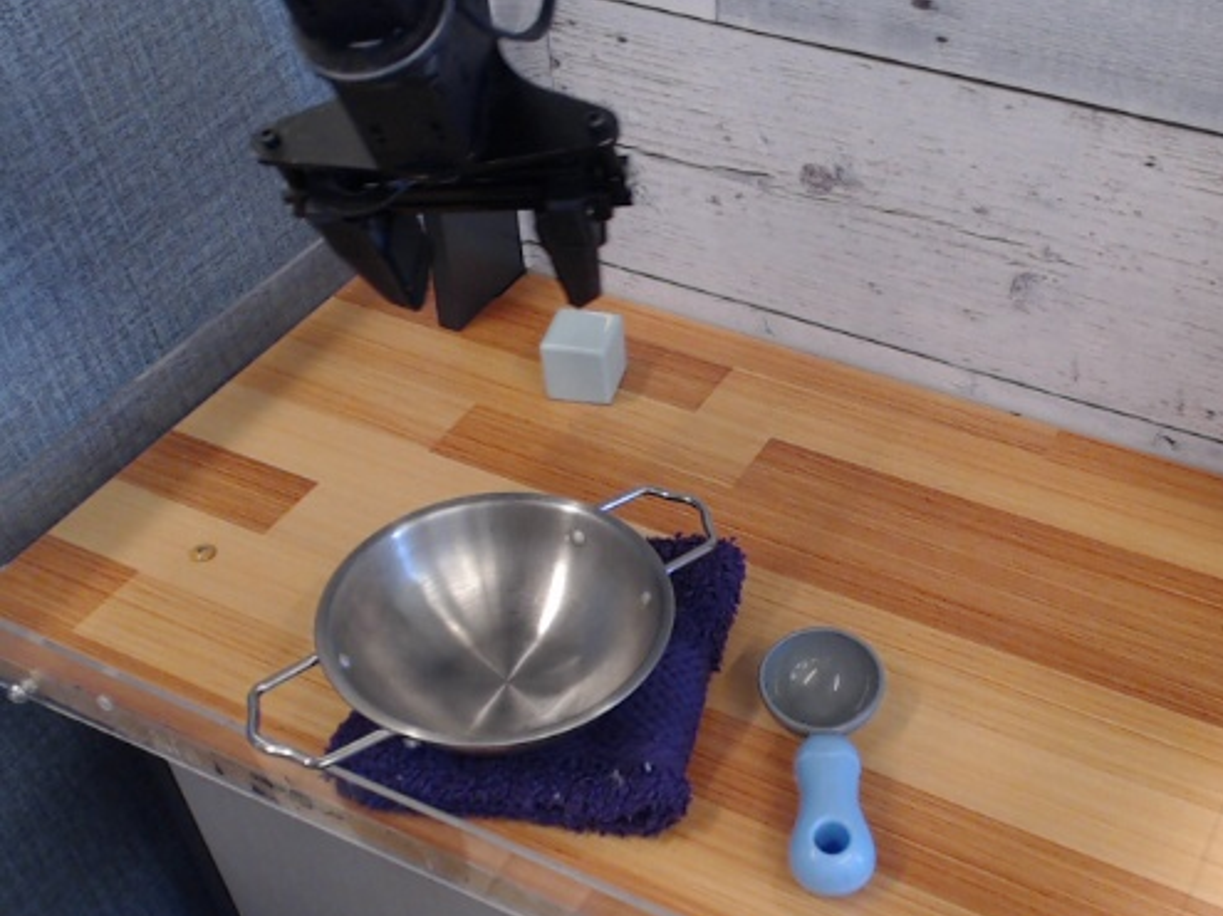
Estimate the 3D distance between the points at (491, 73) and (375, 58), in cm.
5.6
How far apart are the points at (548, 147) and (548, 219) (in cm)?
2.1
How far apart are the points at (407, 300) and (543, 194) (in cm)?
6.8
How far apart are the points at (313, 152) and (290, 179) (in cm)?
1.8
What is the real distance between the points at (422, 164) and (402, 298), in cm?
6.6
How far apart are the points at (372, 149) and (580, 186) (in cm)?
5.5
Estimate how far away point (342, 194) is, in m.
0.422
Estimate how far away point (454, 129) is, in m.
0.388
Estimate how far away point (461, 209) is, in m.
0.430
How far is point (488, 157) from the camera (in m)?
0.403
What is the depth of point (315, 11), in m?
0.350
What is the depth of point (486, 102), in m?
0.409
